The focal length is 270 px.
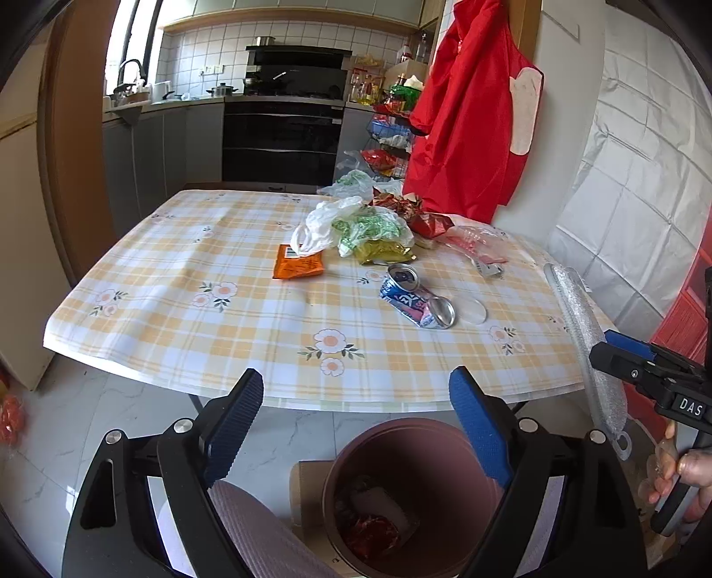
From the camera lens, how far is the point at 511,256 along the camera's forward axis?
25.49 inches

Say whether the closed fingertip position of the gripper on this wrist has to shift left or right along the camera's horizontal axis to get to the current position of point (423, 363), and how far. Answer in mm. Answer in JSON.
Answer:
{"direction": "right", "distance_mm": 86}

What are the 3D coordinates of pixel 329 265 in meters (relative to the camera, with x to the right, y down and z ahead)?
(-0.041, -0.050, 0.451)

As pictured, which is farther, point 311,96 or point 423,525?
point 311,96

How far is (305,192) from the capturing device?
80.09 inches

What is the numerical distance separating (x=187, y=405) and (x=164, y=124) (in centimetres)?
170.8

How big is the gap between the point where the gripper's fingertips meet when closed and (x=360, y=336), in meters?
0.211

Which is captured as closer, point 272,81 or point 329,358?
point 329,358

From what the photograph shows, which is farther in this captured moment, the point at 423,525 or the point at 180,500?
the point at 423,525

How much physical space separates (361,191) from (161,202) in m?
1.376

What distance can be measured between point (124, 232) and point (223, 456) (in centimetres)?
164.2

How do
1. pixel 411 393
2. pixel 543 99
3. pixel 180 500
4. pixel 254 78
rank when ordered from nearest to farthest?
pixel 180 500 < pixel 411 393 < pixel 543 99 < pixel 254 78

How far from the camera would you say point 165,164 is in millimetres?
1378

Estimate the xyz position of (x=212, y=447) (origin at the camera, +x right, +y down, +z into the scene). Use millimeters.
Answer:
(-42, 45, 63)

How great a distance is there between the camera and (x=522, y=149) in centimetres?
58.0

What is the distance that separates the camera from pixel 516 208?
0.756m

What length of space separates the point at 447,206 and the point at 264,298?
624mm

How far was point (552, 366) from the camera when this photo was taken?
0.348 m

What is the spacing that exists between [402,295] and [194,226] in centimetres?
43.9

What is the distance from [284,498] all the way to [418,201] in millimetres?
836

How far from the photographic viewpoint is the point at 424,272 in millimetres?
490

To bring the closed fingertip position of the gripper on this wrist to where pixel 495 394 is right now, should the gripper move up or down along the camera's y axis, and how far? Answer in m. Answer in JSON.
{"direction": "down", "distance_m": 0.090}

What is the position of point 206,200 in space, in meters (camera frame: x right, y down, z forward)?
(-0.378, -0.243, 0.600)

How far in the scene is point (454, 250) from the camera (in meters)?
0.589

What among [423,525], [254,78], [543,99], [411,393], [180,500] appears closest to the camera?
[180,500]

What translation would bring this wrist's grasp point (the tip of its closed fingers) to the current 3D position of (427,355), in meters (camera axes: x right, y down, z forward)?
(0.094, 0.041, 0.204)

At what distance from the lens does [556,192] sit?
2.348 ft
